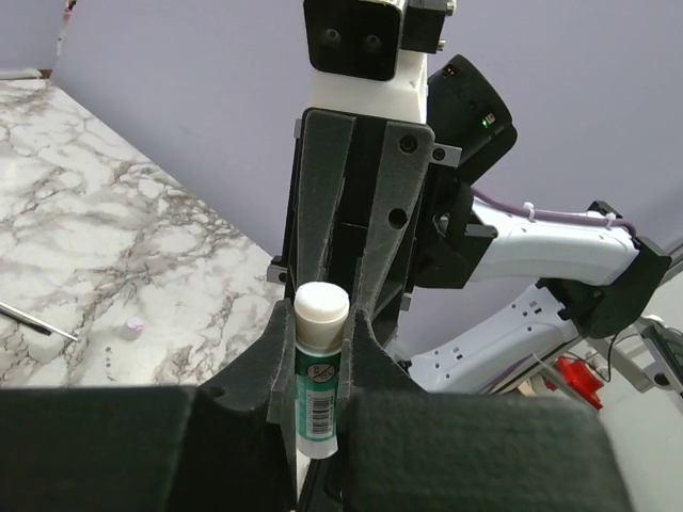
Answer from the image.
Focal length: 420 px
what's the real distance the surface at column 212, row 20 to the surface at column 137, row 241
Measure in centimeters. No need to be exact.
39
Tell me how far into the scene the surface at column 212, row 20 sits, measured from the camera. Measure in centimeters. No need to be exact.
69
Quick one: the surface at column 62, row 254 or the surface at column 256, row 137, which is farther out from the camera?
surface at column 256, row 137
